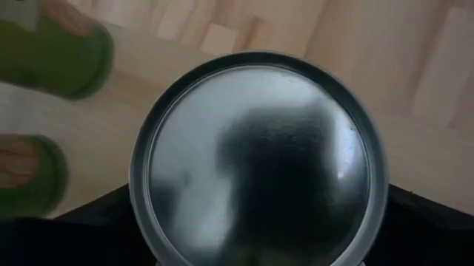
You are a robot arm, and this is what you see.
Going 8 centimeters along the direction the fingers point: short of the green-labelled can at column 56, row 46 still? no
Sideways distance, fingertips to the green-labelled can at column 56, row 46? 11.4 centimeters left
Using the camera on the wrist, should the hand be nudged up or down to point right at the green-labelled can at column 56, row 46? up
